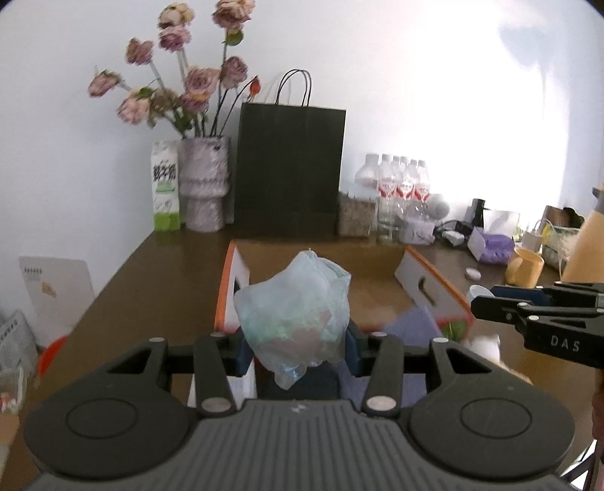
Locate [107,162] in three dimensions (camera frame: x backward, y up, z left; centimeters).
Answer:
(-68.7, 27.8, 59.3)

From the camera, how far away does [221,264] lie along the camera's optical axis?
553 millimetres

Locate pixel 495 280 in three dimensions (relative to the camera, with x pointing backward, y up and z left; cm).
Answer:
(-57.9, -6.8, -48.7)

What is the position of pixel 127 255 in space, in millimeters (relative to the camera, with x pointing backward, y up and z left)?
(-815, -9, 573)

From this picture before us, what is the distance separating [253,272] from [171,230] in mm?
341

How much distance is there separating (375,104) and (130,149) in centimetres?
73.0

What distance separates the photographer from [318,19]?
589mm

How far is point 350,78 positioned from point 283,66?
0.618 ft

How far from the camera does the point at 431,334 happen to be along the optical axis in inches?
10.32

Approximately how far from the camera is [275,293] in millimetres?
125

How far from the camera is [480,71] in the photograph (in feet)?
2.191

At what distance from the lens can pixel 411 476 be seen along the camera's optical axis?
0.035 metres

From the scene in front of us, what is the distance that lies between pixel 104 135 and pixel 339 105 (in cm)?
71.0

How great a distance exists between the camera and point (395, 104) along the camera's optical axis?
2.347 ft

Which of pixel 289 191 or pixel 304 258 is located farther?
pixel 289 191

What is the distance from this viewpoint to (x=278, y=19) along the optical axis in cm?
58.0

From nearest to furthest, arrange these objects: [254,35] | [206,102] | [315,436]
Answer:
[315,436] → [206,102] → [254,35]

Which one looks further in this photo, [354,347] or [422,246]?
[422,246]

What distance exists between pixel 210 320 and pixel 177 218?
0.410 meters

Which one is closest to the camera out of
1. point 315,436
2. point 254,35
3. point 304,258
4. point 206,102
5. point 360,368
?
point 315,436

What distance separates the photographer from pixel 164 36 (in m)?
0.364

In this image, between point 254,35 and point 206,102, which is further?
point 254,35

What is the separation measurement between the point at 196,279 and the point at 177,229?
0.278m
